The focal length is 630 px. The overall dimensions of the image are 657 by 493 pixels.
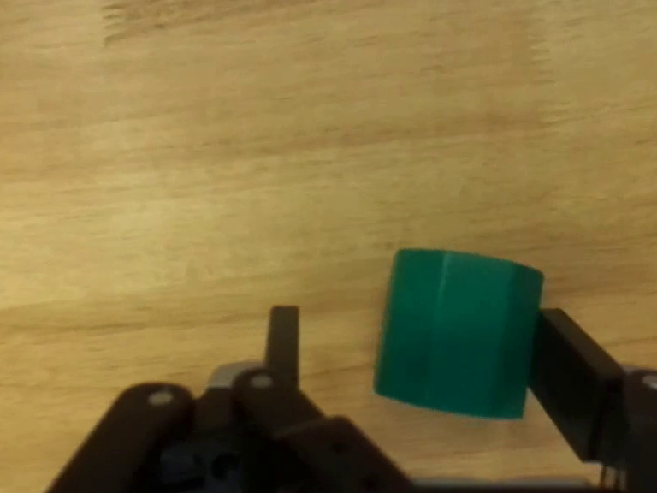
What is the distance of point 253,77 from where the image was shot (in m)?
0.195

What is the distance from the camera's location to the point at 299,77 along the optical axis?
0.195 metres

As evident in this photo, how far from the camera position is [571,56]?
19.5cm

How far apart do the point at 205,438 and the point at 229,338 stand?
0.076m

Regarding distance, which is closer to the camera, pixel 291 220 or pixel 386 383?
pixel 386 383

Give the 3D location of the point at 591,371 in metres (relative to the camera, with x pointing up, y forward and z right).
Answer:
(-0.026, 0.133, 0.055)

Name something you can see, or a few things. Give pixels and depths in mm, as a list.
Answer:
- green faceted block (460, 335): 155 mm

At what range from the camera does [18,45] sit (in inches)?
7.71

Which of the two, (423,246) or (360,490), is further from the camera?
(423,246)

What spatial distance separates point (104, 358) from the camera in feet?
0.610

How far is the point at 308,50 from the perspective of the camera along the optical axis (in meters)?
0.196

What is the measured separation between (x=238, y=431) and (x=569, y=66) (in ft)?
0.491

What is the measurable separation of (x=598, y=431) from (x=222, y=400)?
0.078 meters

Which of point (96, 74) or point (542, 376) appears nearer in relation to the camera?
point (542, 376)

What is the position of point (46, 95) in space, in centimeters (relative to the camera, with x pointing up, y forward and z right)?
(4.7, 19.4, -8.8)

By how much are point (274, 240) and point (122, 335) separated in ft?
0.177

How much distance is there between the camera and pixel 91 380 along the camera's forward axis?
185mm

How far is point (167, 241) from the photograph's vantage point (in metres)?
0.190
